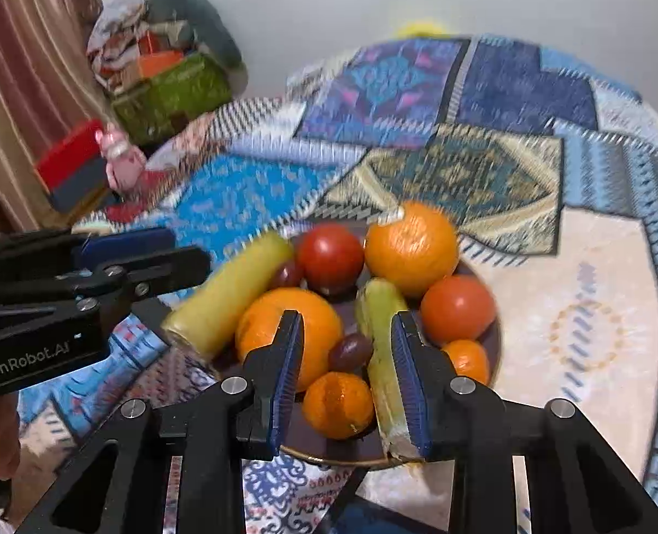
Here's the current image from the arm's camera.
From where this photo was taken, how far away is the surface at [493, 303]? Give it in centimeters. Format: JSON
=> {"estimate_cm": 19.2}
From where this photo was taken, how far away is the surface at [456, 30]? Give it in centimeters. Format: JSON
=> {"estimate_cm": 96.2}
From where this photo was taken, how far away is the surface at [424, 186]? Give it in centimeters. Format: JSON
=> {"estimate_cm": 33.6}
